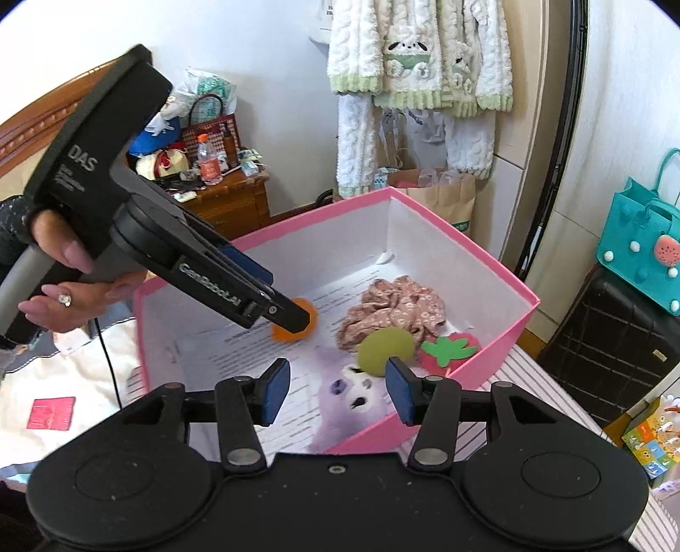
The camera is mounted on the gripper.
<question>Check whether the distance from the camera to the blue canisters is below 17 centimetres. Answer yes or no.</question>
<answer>blue canisters not found</answer>
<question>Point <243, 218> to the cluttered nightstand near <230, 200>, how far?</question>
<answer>8.9 centimetres</answer>
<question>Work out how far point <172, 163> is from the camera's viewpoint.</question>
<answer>91.7 centimetres</answer>
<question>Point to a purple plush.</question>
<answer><340, 389></answer>
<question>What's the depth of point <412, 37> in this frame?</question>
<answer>57.1 centimetres</answer>
